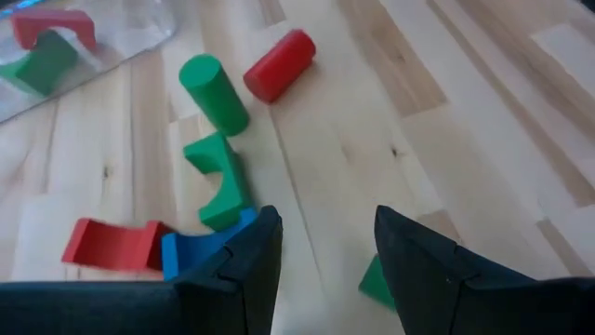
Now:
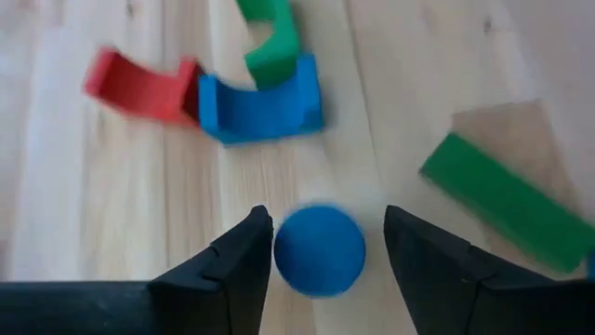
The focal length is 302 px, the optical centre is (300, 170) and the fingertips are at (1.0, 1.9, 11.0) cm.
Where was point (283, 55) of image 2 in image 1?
[228, 208]
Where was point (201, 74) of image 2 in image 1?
[163, 233]
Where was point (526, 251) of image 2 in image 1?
out of view
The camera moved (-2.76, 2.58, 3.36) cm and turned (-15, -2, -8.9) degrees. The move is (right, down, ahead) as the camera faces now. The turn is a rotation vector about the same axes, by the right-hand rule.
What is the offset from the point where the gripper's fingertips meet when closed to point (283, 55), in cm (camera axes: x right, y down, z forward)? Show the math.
Match in image 1: (228, 208)
Lens distortion: small
Without the rotation = (228, 208) rotated by (15, 2, 8.9) degrees = (240, 118)
Parallax in y = 118 - 55 = 63 px
Pixels from centre = 118 - 170 = -52 px
Depth = (focal length * move down - pixels from centre * move ahead) / parallax = (302 * 2.58 - (-52) * 3.36) / 63 = (779.16 - (-174.72)) / 63 = 953.88 / 63 = 15.1 cm
Right of the camera = (x - centre x) * depth / focal length = (283 - 300) * 15.1 / 302 = -0.8 cm
Down from the camera = (y - centre y) * depth / focal length = (55 - 170) * 15.1 / 302 = -5.8 cm
Offset = (right, down, depth) - fingertips = (-0.8, -5.8, 15.1) - (1.0, 1.9, 11.0) = (-1.8, -7.7, 4.1) cm
Would closing now pinch that exact spot? no
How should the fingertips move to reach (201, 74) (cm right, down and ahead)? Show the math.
Match in image 1: (163, 233)
Lens distortion: small
Without the rotation = (163, 233) rotated by (15, 2, 8.9) degrees = (175, 132)
Parallax in y = 132 - 74 = 58 px
Pixels from centre = 132 - 170 = -38 px
Depth = (focal length * move down - pixels from centre * move ahead) / parallax = (302 * 2.58 - (-38) * 3.36) / 58 = (779.16 - (-127.68)) / 58 = 906.84 / 58 = 15.6 cm
Right of the camera = (x - centre x) * depth / focal length = (201 - 300) * 15.6 / 302 = -5.1 cm
Down from the camera = (y - centre y) * depth / focal length = (74 - 170) * 15.6 / 302 = -5.0 cm
Offset = (right, down, depth) - fingertips = (-5.1, -5.0, 15.6) - (1.0, 1.9, 11.0) = (-6.1, -6.9, 4.6) cm
Would closing now pinch that exact spot? no
